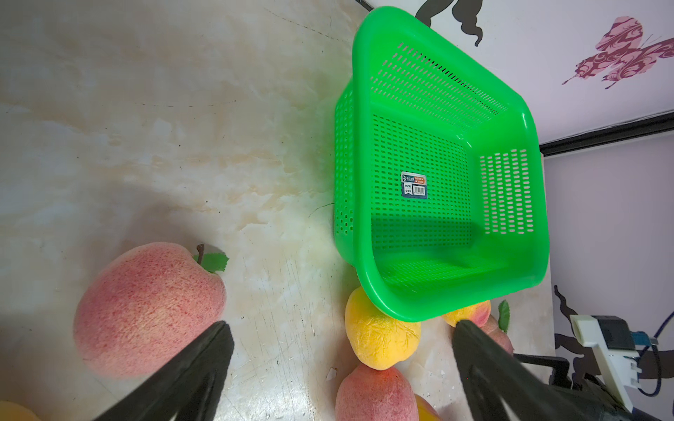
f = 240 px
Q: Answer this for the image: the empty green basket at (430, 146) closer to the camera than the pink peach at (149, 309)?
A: no
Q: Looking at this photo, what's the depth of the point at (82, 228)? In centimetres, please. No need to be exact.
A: 16
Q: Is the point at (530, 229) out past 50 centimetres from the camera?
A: no
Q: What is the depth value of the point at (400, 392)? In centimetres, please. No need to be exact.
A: 22
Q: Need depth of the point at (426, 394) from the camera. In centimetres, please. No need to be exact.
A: 32
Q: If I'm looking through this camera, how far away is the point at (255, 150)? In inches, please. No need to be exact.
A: 9
